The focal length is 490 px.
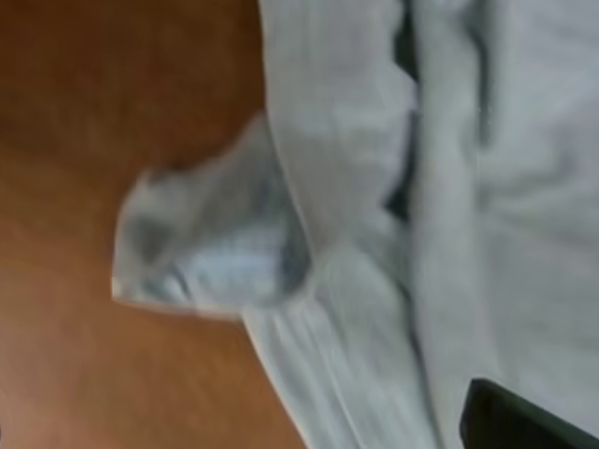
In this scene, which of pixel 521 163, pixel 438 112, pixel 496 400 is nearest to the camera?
pixel 496 400

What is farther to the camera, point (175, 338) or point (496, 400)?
point (175, 338)

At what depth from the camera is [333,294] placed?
0.564 feet

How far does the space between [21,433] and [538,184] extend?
7.96 inches

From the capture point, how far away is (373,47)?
158 mm

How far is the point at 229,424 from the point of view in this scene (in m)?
0.164

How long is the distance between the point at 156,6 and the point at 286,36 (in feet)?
0.178

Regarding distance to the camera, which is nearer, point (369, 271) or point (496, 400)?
point (496, 400)

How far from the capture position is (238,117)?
6.93 inches

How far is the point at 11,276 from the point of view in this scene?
16.5 cm

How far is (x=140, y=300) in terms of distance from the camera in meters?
0.162

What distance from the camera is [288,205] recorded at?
159 mm

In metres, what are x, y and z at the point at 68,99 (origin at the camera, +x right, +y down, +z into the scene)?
(-0.086, -0.047, 0.172)

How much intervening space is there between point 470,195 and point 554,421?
0.329 feet

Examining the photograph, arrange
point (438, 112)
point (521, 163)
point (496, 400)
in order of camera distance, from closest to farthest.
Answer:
point (496, 400)
point (438, 112)
point (521, 163)

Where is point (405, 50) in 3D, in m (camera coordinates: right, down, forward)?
(0.033, -0.056, 0.164)

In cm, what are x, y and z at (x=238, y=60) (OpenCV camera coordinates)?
(-2.3, -6.0, 17.8)

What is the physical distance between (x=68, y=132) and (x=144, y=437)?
0.114 metres

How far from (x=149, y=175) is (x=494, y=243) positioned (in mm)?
124

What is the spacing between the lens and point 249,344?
0.168 metres

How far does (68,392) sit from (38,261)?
4.9 cm

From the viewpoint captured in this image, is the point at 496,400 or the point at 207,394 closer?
the point at 496,400

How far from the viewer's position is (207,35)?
7.03 inches
